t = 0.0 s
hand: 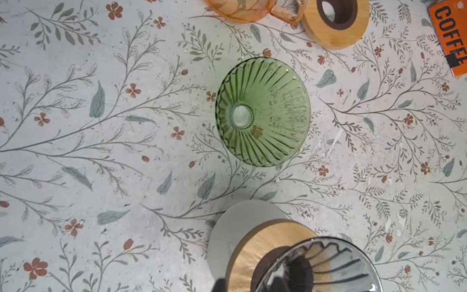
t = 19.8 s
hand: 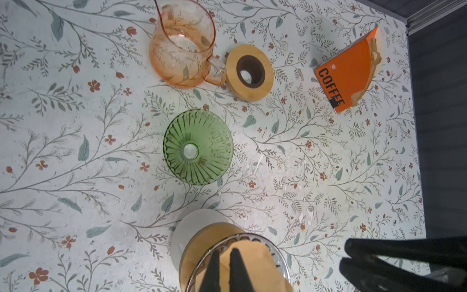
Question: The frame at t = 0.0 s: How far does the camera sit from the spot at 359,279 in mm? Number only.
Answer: 213

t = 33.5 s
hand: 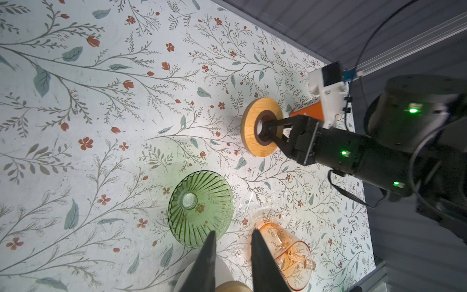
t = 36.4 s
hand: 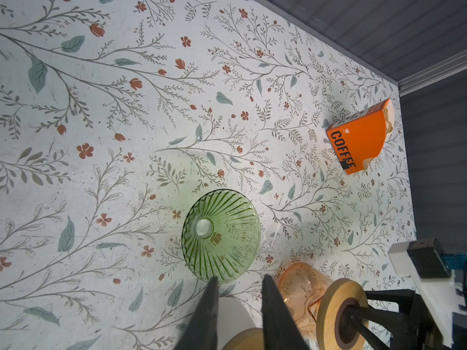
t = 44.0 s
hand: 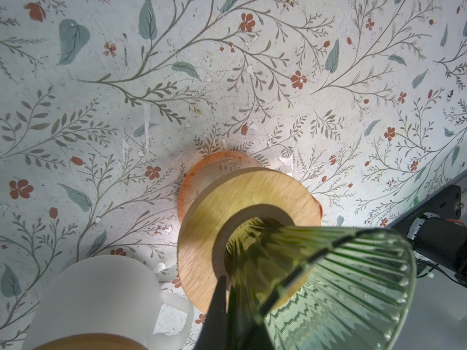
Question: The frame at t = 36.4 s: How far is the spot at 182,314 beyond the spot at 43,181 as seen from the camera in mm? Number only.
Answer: 44

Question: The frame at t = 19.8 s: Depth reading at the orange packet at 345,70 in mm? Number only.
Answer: 409

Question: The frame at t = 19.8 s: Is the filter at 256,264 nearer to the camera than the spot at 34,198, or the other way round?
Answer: filter at 256,264

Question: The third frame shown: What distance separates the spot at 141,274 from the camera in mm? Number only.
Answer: 244

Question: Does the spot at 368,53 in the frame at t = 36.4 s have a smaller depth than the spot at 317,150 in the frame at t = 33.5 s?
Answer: no

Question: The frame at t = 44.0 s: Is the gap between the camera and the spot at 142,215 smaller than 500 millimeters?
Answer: yes

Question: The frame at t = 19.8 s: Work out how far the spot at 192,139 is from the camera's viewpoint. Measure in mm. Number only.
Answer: 311

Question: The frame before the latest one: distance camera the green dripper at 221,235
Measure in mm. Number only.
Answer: 277

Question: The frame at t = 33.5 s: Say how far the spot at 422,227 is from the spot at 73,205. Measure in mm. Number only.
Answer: 929

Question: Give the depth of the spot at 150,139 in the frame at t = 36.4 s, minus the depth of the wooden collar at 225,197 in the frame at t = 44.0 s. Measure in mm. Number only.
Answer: 161

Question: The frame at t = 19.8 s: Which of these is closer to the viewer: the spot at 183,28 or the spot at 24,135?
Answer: spot at 24,135

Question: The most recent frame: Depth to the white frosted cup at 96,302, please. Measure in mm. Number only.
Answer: 141

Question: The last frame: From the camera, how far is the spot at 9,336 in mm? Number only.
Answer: 185

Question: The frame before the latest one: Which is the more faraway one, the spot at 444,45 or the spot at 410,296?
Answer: spot at 444,45

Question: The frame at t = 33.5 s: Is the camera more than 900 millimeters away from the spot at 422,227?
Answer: no

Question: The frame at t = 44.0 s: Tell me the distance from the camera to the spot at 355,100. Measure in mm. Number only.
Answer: 247

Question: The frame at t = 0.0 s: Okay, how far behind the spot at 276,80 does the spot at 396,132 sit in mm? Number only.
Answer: 120

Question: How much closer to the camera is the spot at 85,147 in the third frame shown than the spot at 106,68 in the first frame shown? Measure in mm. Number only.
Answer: 63

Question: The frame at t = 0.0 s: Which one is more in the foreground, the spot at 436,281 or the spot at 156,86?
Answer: spot at 156,86

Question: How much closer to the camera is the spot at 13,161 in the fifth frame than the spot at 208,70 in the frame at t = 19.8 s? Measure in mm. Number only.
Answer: 180

